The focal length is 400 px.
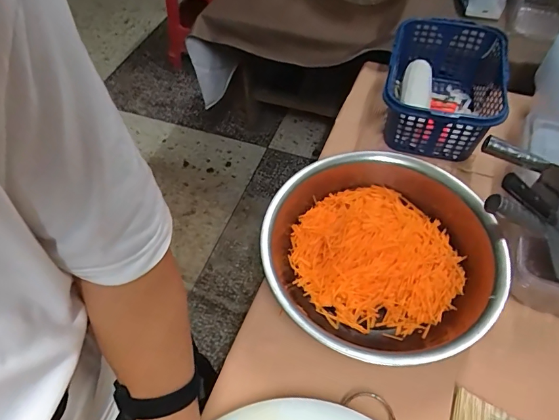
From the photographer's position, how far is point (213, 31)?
1186mm

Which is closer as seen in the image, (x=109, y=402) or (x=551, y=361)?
(x=109, y=402)

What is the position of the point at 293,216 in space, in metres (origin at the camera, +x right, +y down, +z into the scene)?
(0.025, 0.011, 0.726)

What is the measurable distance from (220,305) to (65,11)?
4.060 feet

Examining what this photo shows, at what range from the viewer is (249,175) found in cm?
168.2

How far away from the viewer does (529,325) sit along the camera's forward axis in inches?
26.32

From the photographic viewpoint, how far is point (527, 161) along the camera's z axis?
67.7 centimetres

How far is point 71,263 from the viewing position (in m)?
0.31

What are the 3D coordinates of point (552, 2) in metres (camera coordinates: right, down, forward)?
(0.961, -0.730, 1.419)

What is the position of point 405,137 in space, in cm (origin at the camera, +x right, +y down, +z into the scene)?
(25.7, -14.8, 82.4)

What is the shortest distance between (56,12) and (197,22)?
3.501 ft

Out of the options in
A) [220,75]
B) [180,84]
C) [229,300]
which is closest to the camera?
[220,75]

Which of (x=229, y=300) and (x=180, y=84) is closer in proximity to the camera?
(x=229, y=300)

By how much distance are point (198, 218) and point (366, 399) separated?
1.13 meters

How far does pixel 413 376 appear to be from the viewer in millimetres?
595

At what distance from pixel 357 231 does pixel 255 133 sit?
4.183 ft

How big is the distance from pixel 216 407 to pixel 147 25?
77.54 inches

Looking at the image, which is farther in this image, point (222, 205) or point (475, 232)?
point (222, 205)

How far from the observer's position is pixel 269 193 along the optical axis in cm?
164.6

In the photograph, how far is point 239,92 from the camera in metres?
1.72

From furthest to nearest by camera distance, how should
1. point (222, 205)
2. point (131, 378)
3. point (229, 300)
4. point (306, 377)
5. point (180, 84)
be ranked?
point (180, 84) > point (222, 205) > point (229, 300) > point (306, 377) > point (131, 378)

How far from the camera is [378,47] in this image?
976 mm

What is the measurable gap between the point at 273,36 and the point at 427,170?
664mm
